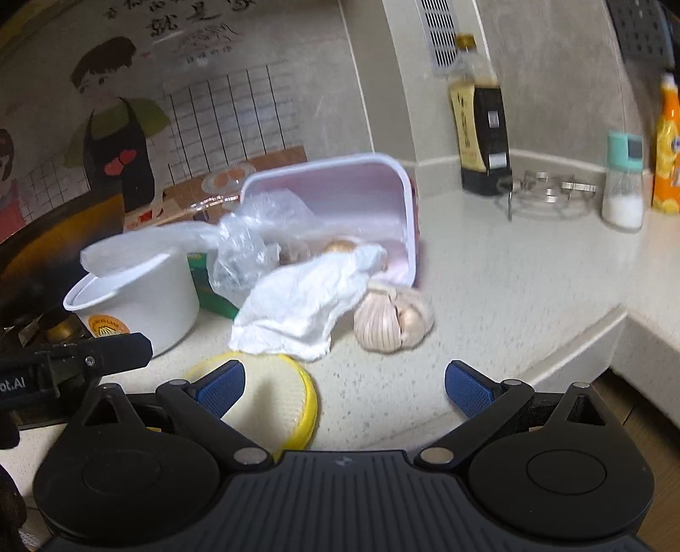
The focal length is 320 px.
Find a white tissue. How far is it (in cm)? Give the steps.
Pixel: (291, 311)
Edge pixels: (270, 273), (338, 318)
Size in pixels = sqrt((338 - 270)^2 + (318 - 273)^2) = 82 px
True size ≈ 5.4 cm
Distance = focal length * true size / size in pixels = 320 * 5.4 / 82 = 21.1 cm
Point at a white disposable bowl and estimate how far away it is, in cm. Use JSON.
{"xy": [152, 299], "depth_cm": 22.1}
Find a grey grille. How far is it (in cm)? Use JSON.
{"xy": [442, 43], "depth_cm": 39.6}
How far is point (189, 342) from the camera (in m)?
0.256
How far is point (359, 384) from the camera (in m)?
0.179
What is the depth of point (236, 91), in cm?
51.5
